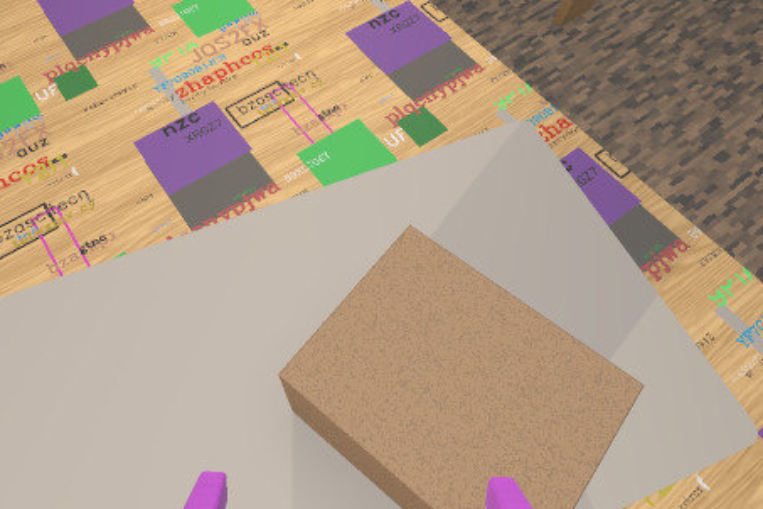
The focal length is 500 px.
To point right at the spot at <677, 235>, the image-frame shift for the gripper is up.
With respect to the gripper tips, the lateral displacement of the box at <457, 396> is 2 inches right.
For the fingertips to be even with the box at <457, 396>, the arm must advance 3 inches.
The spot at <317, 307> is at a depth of 13 inches.
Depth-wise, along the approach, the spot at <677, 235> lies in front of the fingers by 9 inches.
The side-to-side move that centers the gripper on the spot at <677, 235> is 9 inches right.
